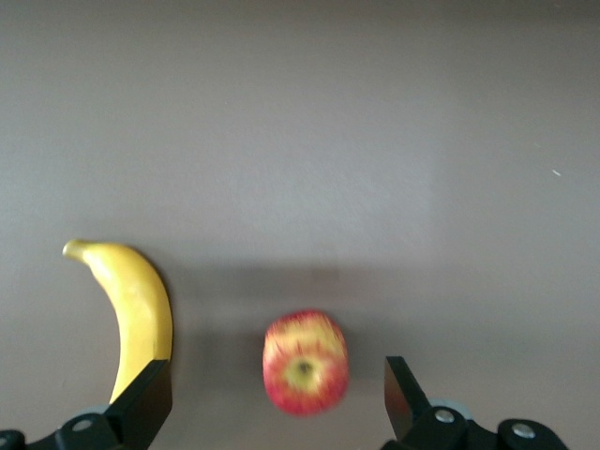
**Advance the TCP 2.5 inches along its approach direction: would it remain short of the apple at (305, 362)? True or false?**
True

**how far is the banana at (132, 314) off the gripper centerline, left or right (inches)? Answer in a sentence.**
Compared with the fingertips, the banana at (132, 314) sits off to the side by 4.9 inches left.

**find the forward offset of the banana at (132, 314) from the fingertips along the tool axis
Answer in inches. Answer in a sentence.**
To be level with the banana at (132, 314), the gripper must still advance 4.8 inches.

**Exercise: find the lateral displacement from the fingertips to the apple at (305, 362). Answer in inches. Answer in a sentence.**
The arm's lateral step to align the jaws with the apple at (305, 362) is 0.5 inches right.

